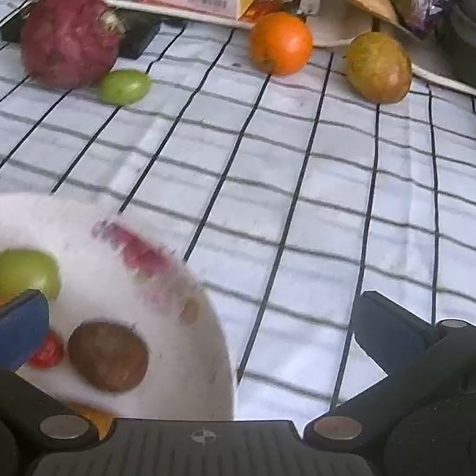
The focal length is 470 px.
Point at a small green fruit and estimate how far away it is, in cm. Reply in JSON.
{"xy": [125, 86], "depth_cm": 32.9}
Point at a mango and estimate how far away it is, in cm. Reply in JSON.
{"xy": [378, 66], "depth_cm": 33.3}
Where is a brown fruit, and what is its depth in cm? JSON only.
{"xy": [107, 356], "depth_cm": 18.2}
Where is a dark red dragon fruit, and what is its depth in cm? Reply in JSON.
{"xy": [69, 38], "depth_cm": 30.8}
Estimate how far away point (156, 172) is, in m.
0.30
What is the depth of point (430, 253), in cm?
25.6
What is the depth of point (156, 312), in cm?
21.0
